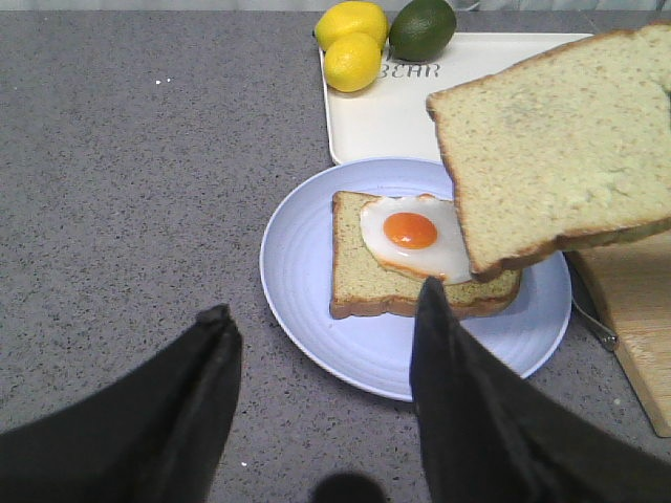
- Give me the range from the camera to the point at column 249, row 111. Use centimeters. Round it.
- 55 centimeters
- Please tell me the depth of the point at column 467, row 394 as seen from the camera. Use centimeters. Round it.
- 9 centimeters
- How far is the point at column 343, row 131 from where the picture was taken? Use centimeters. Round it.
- 53 centimeters
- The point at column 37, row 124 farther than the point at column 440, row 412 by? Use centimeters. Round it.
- 42 centimeters
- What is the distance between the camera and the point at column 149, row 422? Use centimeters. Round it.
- 7 centimeters
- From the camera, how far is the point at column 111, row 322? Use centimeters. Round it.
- 36 centimeters
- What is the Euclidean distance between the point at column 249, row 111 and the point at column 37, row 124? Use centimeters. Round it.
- 21 centimeters
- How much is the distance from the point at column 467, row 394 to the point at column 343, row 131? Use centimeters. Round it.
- 46 centimeters
